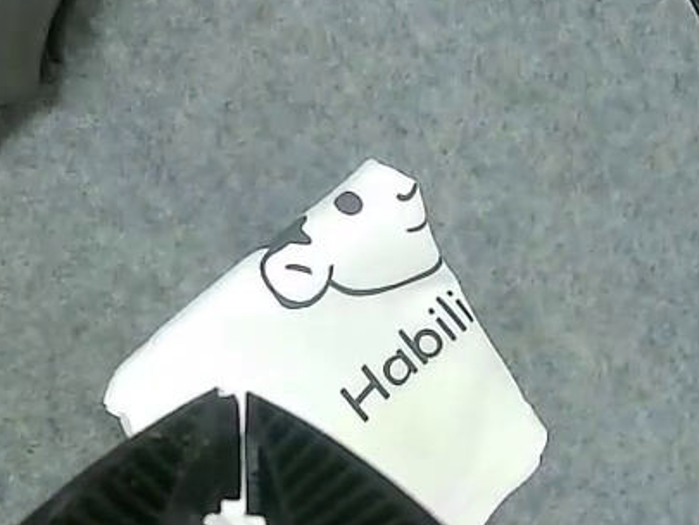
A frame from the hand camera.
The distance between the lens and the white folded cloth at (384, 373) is 32.0cm.
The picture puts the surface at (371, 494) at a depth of 10.7cm.
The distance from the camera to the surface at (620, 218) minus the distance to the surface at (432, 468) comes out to 7.2cm.
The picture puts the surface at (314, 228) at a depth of 29.4cm.
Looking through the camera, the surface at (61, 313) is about 27.1cm away.
